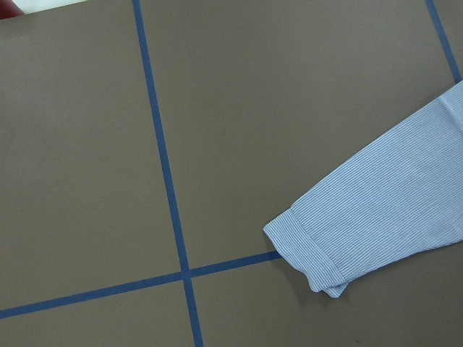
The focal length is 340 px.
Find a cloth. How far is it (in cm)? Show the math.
Pixel: (389, 205)
Edges: (359, 151), (426, 250)
Apparent span = sqrt((426 - 359)^2 + (250 - 151)^2) = 120 px
Real span ≈ 14.2 cm
Distance from the camera = focal length * real span / apparent span = 340 * 14.2 / 120 = 40.2 cm
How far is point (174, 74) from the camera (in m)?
0.46
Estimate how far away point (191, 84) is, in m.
0.45
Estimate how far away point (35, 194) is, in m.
0.43
